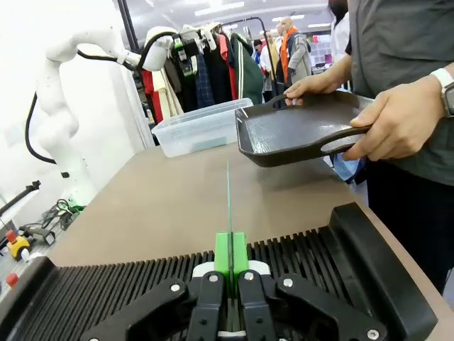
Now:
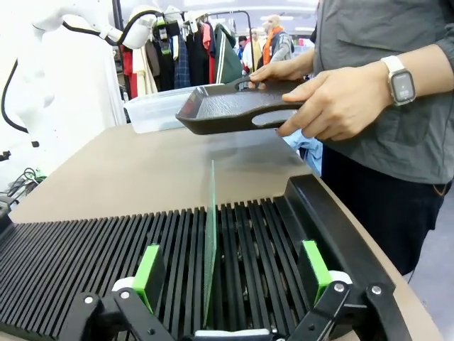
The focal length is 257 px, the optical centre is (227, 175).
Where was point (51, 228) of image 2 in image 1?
[97, 272]
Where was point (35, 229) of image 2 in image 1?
[81, 274]
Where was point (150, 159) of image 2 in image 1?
[186, 187]
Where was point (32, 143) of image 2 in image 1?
[62, 174]
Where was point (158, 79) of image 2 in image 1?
[180, 95]
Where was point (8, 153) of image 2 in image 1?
[38, 182]
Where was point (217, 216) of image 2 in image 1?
[265, 252]
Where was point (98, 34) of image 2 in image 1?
[116, 60]
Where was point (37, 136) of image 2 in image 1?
[66, 167]
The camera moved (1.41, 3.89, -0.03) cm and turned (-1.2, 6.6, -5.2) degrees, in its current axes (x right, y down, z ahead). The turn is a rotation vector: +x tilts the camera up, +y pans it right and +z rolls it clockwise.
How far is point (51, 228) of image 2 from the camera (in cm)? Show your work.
In image 1: (97, 272)
Lens distortion: too large to triangulate
Depth by eye ~ 28.7 cm
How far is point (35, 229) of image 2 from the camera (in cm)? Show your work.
In image 1: (81, 274)
Lens distortion: too large to triangulate
Depth by eye ~ 28.3 cm
